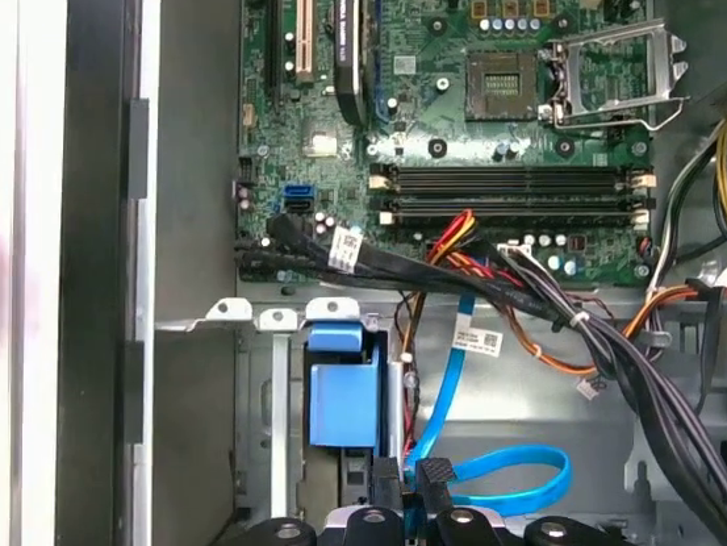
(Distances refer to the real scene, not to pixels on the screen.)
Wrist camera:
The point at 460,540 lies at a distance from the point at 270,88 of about 10.9 inches.
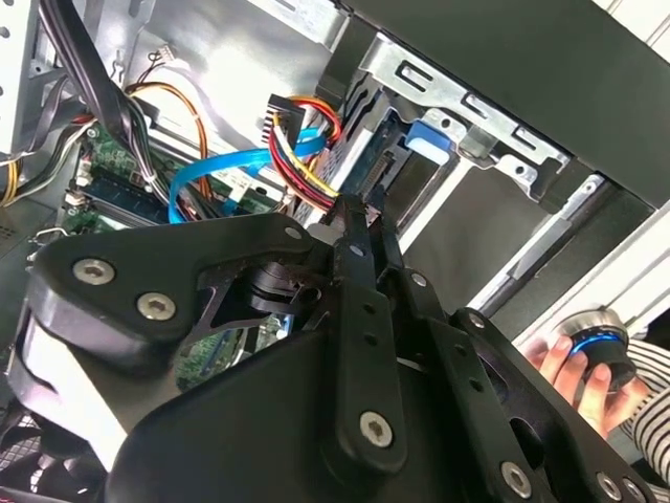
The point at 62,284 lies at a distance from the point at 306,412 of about 1.7 inches.
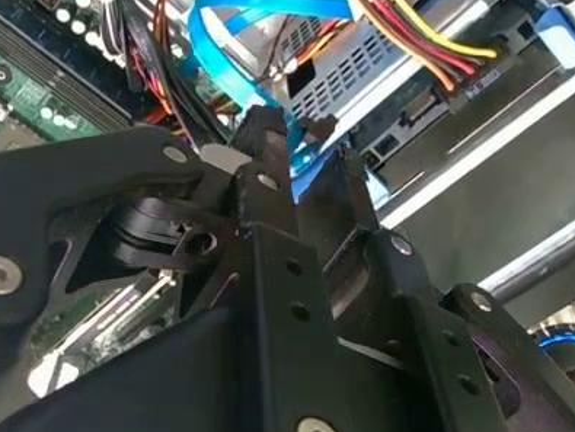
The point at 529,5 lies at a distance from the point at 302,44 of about 4.2 inches.
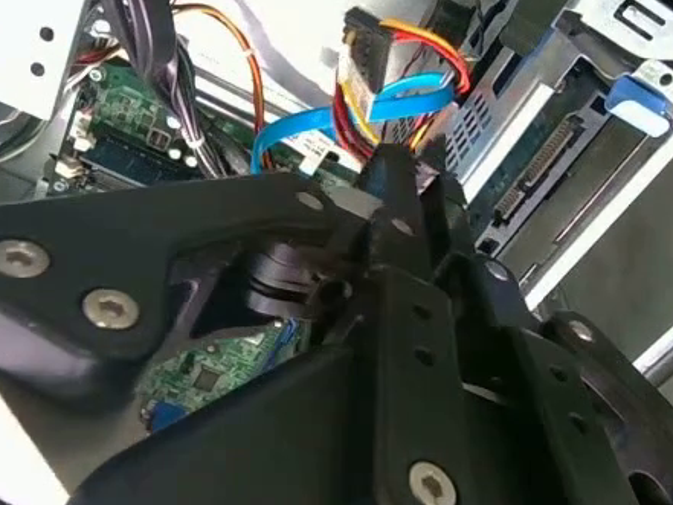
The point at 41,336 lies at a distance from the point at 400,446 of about 1.6 inches.
